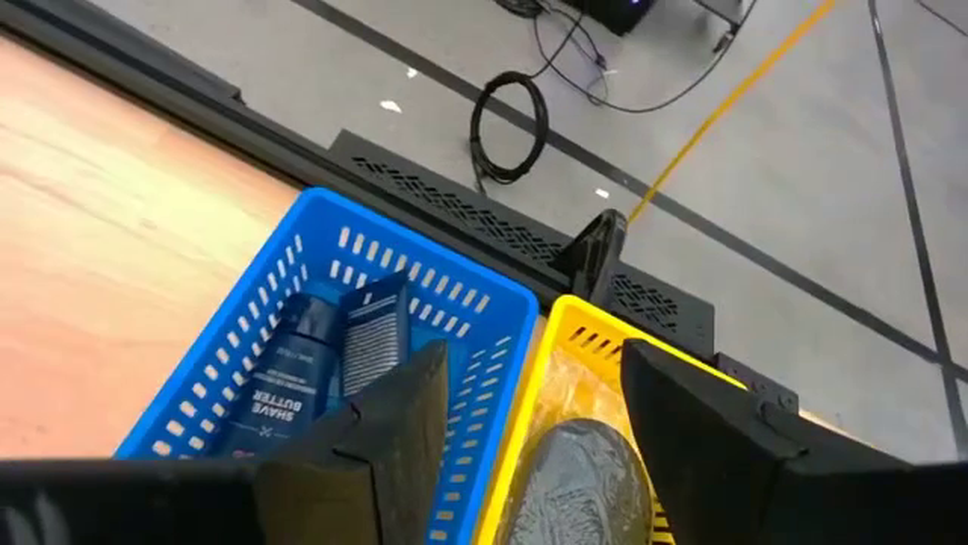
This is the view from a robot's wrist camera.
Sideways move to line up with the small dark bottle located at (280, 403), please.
Left by 9 centimeters.
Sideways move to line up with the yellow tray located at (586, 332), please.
Right by 4 centimeters.
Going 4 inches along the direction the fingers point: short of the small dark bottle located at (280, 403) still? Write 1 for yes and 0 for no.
0
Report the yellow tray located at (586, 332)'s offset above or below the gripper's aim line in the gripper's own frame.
Down by 5 centimeters.
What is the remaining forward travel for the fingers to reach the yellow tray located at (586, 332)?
12 centimeters.
